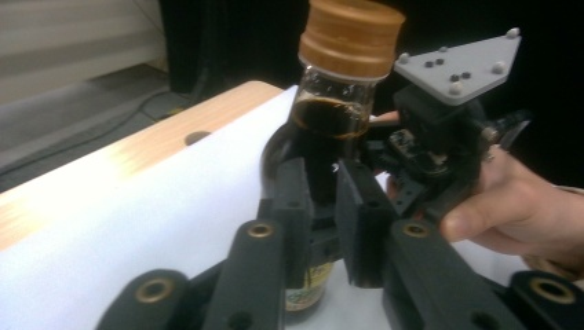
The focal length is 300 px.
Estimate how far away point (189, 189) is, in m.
0.35
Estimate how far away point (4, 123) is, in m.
1.41
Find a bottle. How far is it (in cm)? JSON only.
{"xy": [349, 36], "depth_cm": 11.3}
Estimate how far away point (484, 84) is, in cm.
14.7
